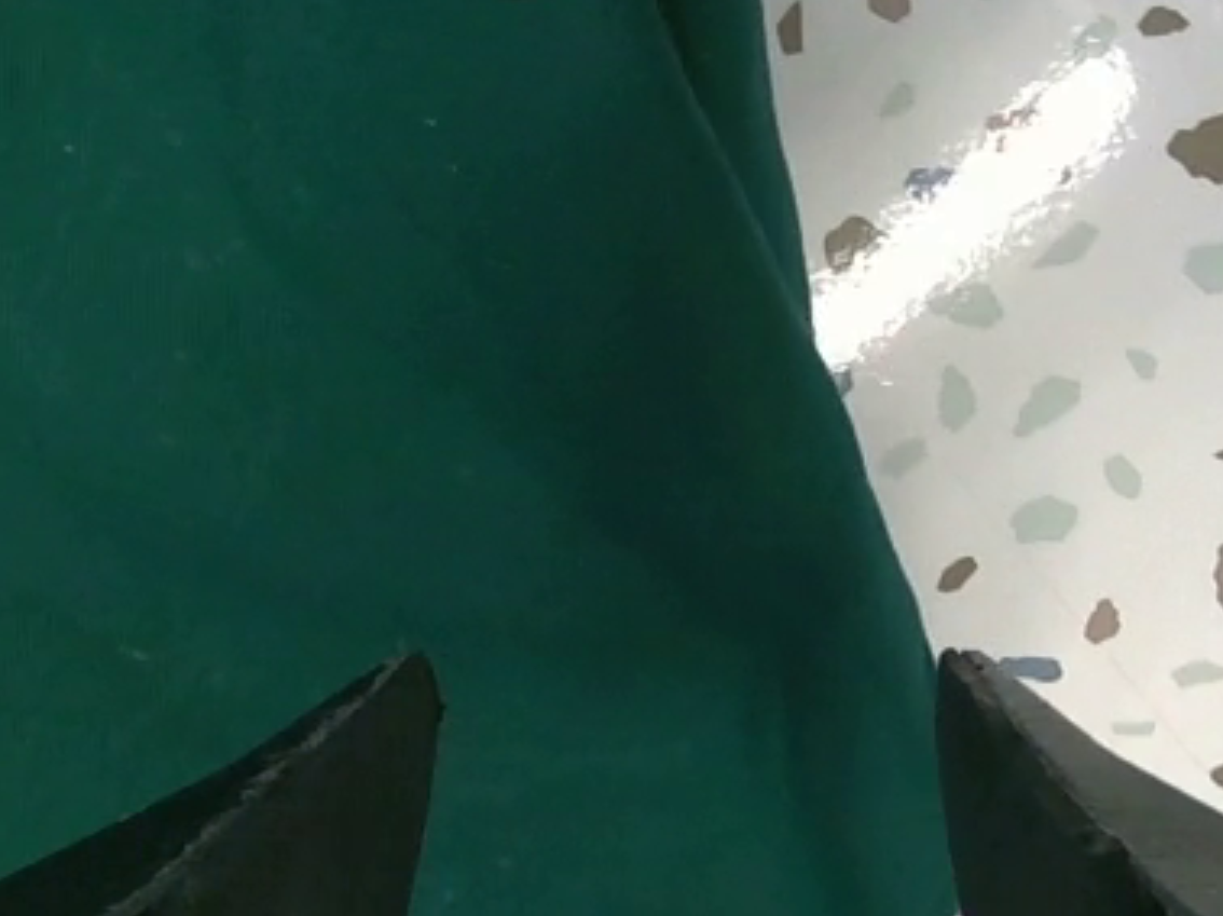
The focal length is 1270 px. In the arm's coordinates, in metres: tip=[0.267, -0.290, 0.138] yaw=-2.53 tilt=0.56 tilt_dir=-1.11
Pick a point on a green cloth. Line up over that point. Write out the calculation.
Green cloth: at (231, 305)
Spot straight below the gripper: (665, 473)
Offset right in the picture ≈ -0.069 m
Offset up in the picture ≈ 0.032 m
Picture right, in the arm's axes = (cos(yaw), sin(yaw)) = (cos(-2.53), sin(-2.53)) = (-0.819, -0.574)
Picture up, in the arm's axes = (-sin(yaw), cos(yaw)) = (0.574, -0.819)
Move = offset right · picture right + offset up · picture up = -0.069 · (-0.819, -0.574) + 0.032 · (0.574, -0.819) = (0.075, 0.013) m
Goal = tip + move = (0.267, -0.290) + (0.075, 0.013) = (0.342, -0.277) m
Length of the move = √(0.075² + 0.013²) = 0.076 m
Lined up to begin with (within 0.02 m)? 0.076 ≥ 0.02, so no
